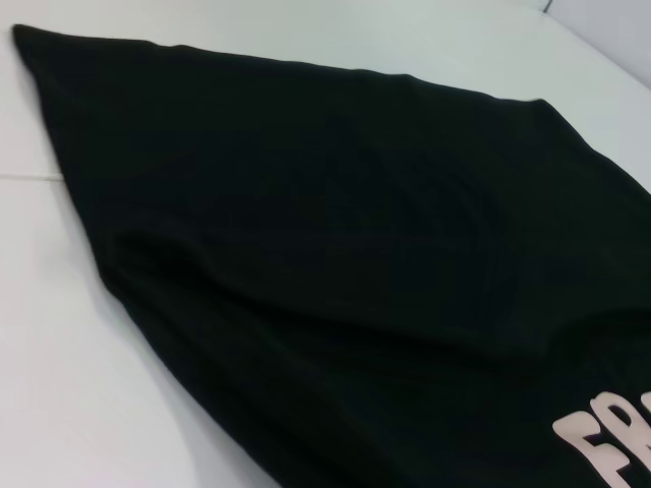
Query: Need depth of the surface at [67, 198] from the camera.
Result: About 11.5 in
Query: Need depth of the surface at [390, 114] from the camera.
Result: About 19.9 in
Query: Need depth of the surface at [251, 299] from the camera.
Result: About 11.0 in
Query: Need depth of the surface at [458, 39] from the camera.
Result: About 29.8 in
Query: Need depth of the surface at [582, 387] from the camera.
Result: About 12.7 in
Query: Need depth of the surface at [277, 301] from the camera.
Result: About 11.2 in
